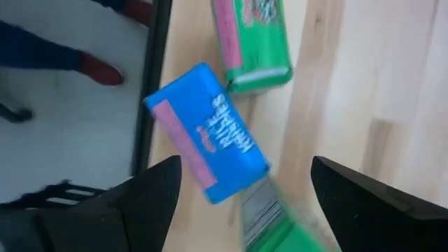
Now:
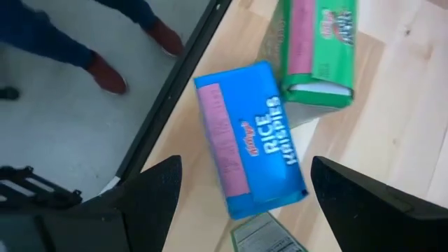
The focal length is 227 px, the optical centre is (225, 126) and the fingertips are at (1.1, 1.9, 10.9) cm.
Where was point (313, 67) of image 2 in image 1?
[244, 60]
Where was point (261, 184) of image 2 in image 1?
[226, 174]
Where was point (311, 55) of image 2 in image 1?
[239, 48]
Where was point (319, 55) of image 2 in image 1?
[246, 47]
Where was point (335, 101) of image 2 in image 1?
[277, 81]
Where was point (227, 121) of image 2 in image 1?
[184, 130]
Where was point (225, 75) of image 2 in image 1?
[171, 88]
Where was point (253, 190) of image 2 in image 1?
[220, 181]
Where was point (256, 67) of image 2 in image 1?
[195, 72]
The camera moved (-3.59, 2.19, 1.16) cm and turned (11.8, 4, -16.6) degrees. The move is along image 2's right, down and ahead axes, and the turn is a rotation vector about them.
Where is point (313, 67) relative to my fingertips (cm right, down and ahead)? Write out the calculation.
Match in image 1: (244, 60)
Lens distortion: small
Without the rotation = (244, 60) rotated by (-11.8, -4, 16.6) degrees = (239, 114)
Disparity in x = 239 - 313 = -74 px
Pixels from centre = 239 - 225 = 14 px
Depth = (focal length * move right - pixels from centre * move ahead) / disparity = (227 * (-3.59) - 14 * 1.16) / (-74) = (-814.93 - 16.24) / (-74) = -831.17 / (-74) = 11.2 cm
Right of the camera = (x - centre x) * depth / focal length = (313 - 225) * 11.2 / 227 = 4.3 cm
Down from the camera = (y - centre y) * depth / focal length = (67 - 126) * 11.2 / 227 = -2.9 cm
Offset = (right, down, depth) - fingertips = (4.3, -2.9, 11.2) - (1.1, 1.9, 10.9) = (3.2, -4.8, 0.3) cm
Is that point where the fingertips would close? no
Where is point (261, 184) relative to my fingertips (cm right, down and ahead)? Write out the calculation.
Match in image 1: (226, 174)
Lens distortion: small
Without the rotation = (226, 174) rotated by (-11.8, -4, 16.6) degrees = (188, 221)
Disparity in x = 188 - 261 = -73 px
Pixels from centre = 188 - 225 = -37 px
Depth = (focal length * move right - pixels from centre * move ahead) / disparity = (227 * (-3.59) - (-37) * 1.16) / (-73) = (-814.93 - (-42.92)) / (-73) = -772.01 / (-73) = 10.6 cm
Right of the camera = (x - centre x) * depth / focal length = (261 - 225) * 10.6 / 227 = 1.7 cm
Down from the camera = (y - centre y) * depth / focal length = (184 - 126) * 10.6 / 227 = 2.7 cm
Offset = (right, down, depth) - fingertips = (1.7, 2.7, 10.6) - (1.1, 1.9, 10.9) = (0.6, 0.8, -0.3) cm
Is that point where the fingertips would close? yes
